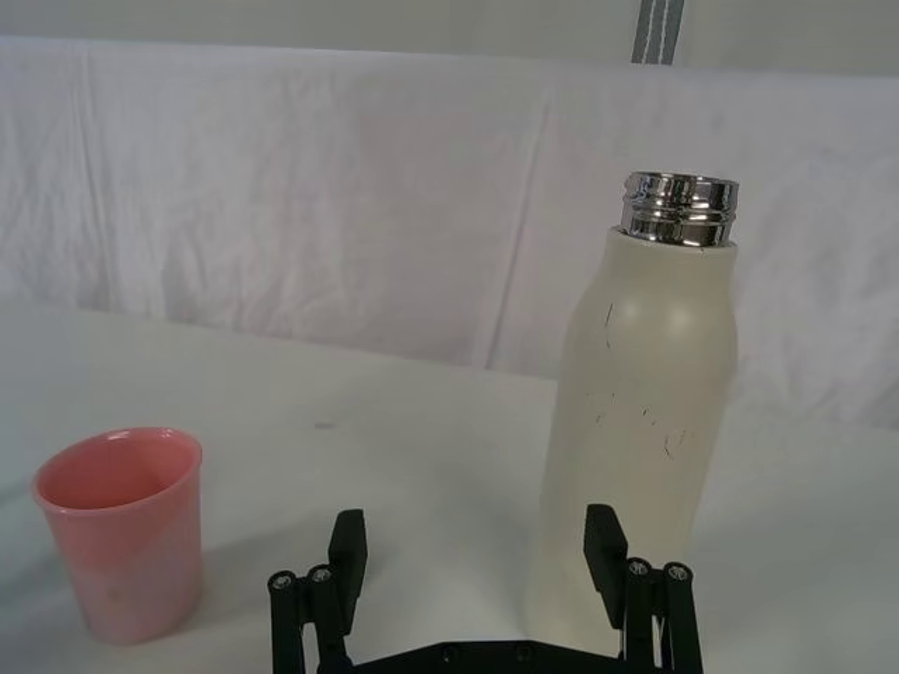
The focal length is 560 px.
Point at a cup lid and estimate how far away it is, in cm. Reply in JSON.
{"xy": [124, 527], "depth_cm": 23.1}
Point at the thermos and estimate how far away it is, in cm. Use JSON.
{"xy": [639, 423], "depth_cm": 20.4}
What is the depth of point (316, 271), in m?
0.66
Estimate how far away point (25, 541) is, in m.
0.32
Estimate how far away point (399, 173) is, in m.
0.60
